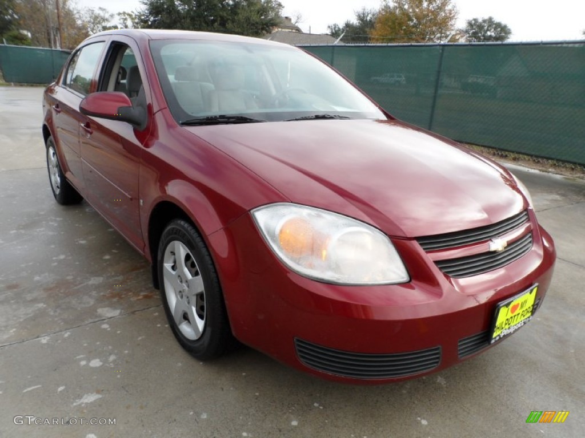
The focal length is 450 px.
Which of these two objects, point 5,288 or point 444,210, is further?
point 5,288

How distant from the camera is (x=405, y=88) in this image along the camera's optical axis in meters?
8.20

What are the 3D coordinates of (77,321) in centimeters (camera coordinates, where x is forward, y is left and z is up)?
(239, 113, -54)

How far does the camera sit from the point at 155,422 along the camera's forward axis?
174cm

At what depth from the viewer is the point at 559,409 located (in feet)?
6.31

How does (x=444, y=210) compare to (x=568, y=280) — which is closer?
(x=444, y=210)

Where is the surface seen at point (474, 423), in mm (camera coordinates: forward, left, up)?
(1815, -729, -820)

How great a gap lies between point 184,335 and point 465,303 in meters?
1.27

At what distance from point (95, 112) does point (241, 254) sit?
1.31 metres

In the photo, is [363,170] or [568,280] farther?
[568,280]

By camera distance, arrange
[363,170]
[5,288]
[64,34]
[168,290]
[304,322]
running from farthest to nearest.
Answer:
1. [64,34]
2. [5,288]
3. [168,290]
4. [363,170]
5. [304,322]

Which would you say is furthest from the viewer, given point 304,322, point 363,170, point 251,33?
point 251,33

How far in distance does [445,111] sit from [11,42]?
131 feet

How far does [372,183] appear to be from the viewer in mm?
1744

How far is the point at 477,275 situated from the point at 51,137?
13.2ft

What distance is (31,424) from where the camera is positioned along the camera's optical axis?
1.72 meters

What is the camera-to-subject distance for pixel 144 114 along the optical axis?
2.31 meters

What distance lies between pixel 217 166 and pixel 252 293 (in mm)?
543

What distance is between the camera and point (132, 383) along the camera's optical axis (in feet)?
6.40

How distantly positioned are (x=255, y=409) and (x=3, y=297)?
174cm

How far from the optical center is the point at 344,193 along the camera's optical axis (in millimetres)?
1658

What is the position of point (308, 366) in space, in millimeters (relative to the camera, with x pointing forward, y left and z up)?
(1613, -56, -528)

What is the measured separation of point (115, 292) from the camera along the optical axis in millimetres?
2734
